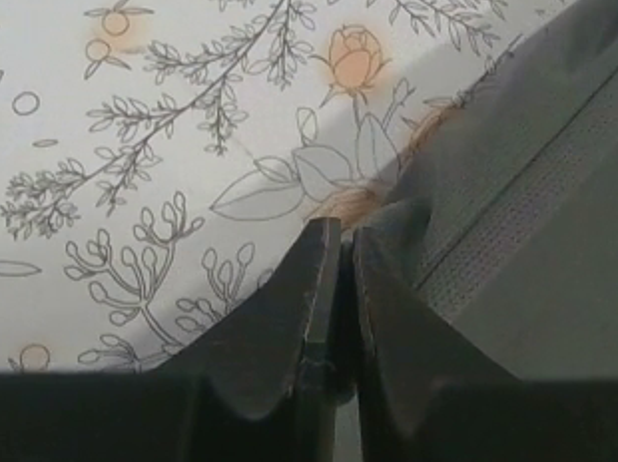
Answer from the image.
dist the surface at (x=150, y=345) to the surface at (x=30, y=80) (centimeters) ... 7
depth reading for the surface at (x=76, y=150) (centimeters) ... 20
the surface at (x=150, y=345) observed depth (centimeters) ... 21
depth of the surface at (x=30, y=80) (centimeters) ... 20
the surface at (x=36, y=90) distance from viewpoint (centimeters) ... 20
distance between the surface at (x=541, y=263) and the surface at (x=36, y=90) (centimeters) ... 14
